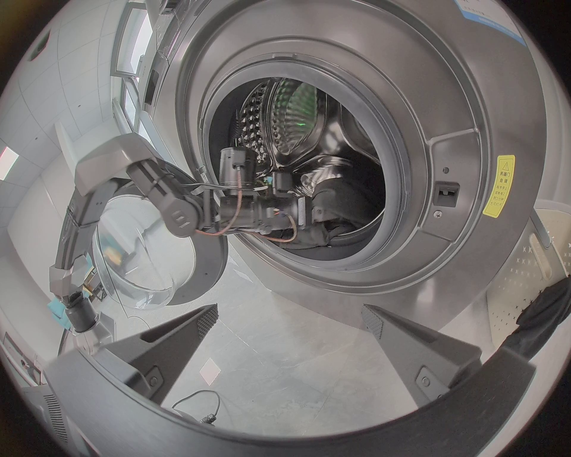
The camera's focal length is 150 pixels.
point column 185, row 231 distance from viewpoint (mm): 194
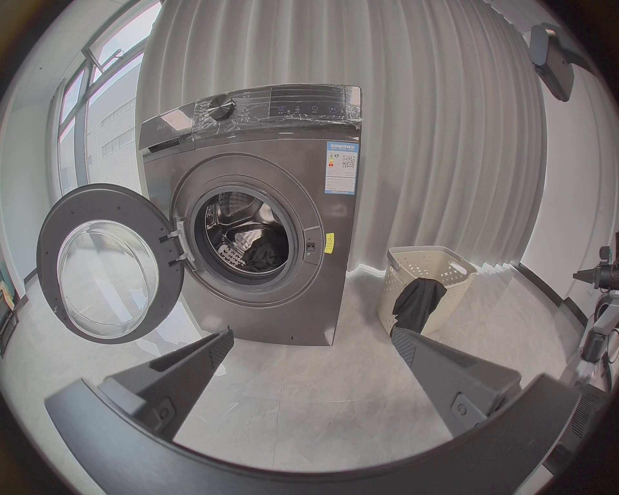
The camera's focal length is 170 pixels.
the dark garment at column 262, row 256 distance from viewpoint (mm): 605
